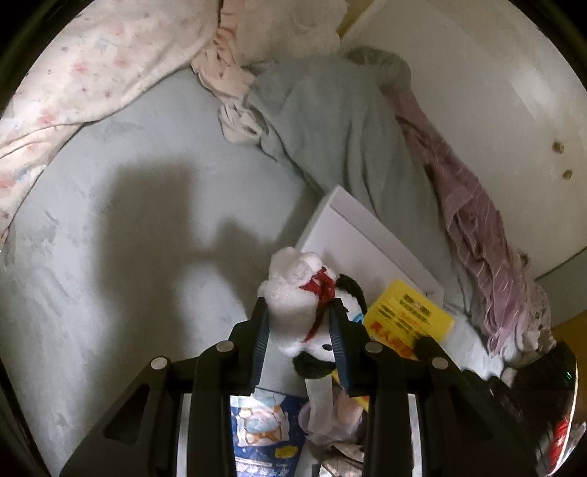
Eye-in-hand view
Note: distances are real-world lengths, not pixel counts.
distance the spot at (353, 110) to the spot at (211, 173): 0.201 m
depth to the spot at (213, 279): 0.207 m
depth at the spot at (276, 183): 0.302 m
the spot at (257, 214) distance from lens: 0.264 m
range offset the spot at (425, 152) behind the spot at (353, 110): 0.133 m
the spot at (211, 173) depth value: 0.255 m
